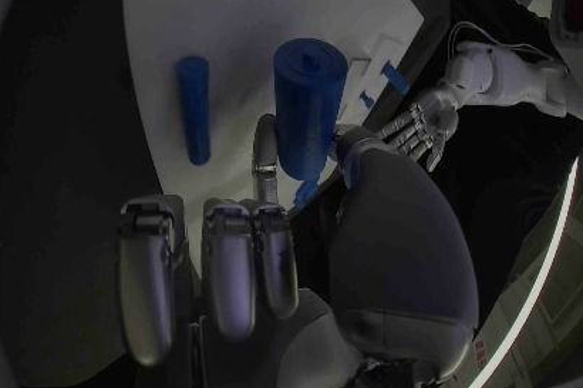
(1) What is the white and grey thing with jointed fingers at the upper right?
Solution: It is a robot arm with a robotic hand.
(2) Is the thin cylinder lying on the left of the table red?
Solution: No, the thin cylinder on the left is blue.
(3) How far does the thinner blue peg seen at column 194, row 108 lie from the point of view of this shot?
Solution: 7.6cm
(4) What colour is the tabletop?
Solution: The tabletop is white or light grey.
